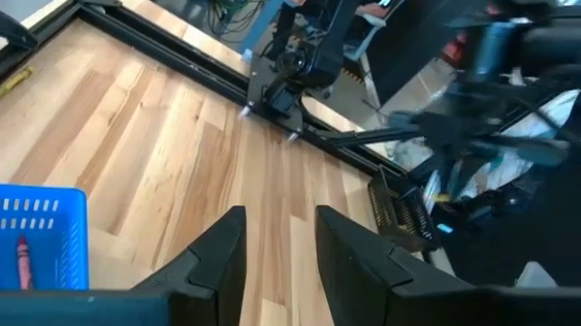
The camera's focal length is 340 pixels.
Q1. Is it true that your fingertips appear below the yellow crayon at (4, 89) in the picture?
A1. Yep.

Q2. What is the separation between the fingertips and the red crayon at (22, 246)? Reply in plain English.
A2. The distance from the fingertips to the red crayon at (22, 246) is 28.1 cm.

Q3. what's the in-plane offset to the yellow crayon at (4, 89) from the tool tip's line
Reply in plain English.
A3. To aim the arm at the yellow crayon at (4, 89), jog it 29.0 cm to the left and 0.8 cm up.

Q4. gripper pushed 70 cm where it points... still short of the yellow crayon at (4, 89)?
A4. nope

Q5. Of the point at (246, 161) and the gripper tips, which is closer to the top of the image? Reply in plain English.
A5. The point at (246, 161) is closer to the top edge than the gripper tips.

